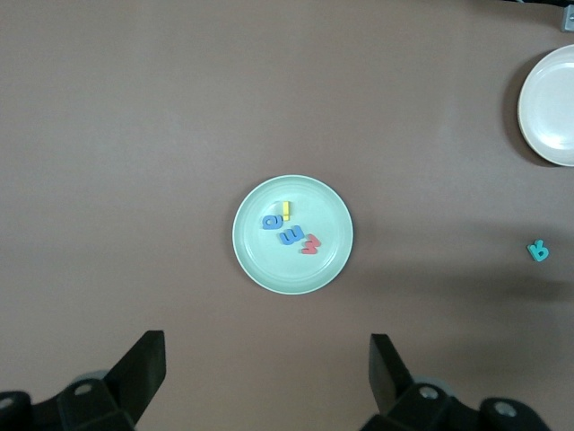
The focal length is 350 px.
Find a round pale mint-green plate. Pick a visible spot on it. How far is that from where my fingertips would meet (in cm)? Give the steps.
Where the fingertips would meet: at (267, 350), depth ≈ 16.4 cm
Round pale mint-green plate: at (280, 267), depth ≈ 60.0 cm
Forward = object depth - fingertip depth = 60.0 - 16.4 = 43.6 cm
Right of the fingertips ≈ -0.6 cm
Down from the fingertips ≈ 2.0 cm
Straight-line distance = sqrt(forward^2 + right^2 + down^2) = sqrt(43.6^2 + (-0.6)^2 + 2.0^2) = 43.6 cm
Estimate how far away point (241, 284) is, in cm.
60.8
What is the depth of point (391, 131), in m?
0.59
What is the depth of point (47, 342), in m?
0.60
